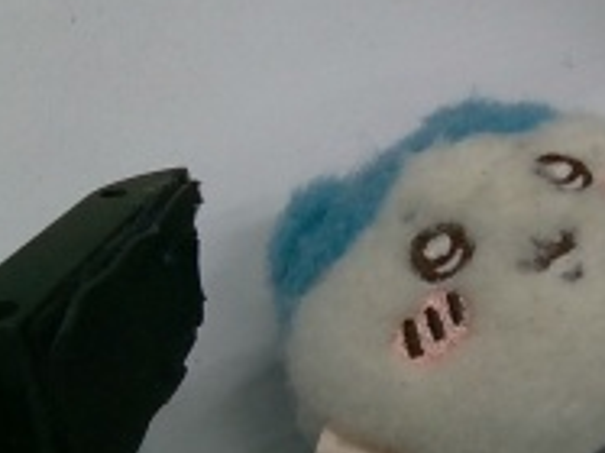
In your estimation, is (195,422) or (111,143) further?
(111,143)

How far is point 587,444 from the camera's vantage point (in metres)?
0.081

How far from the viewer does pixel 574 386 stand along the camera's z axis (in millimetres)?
78

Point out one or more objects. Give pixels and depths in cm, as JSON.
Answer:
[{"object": "small plush toy", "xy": [493, 299], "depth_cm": 8.2}]

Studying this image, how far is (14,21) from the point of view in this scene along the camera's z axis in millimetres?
160

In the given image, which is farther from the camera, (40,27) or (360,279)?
(40,27)

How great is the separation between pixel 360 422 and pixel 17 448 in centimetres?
3.6

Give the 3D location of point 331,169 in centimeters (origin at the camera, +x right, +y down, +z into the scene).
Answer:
(0.6, -1.1, 13.3)

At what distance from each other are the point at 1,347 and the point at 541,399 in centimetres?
5.5

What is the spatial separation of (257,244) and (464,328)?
5.3 cm

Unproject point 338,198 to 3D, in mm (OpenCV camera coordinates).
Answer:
(6, -4, 101)

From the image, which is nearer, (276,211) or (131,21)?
(276,211)

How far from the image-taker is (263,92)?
0.145 m

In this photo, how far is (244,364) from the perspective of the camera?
11.6cm

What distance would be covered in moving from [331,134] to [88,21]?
0.199 feet

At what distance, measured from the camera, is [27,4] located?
16.3 centimetres

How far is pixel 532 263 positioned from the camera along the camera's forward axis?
0.083 metres

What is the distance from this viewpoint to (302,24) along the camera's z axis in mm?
153
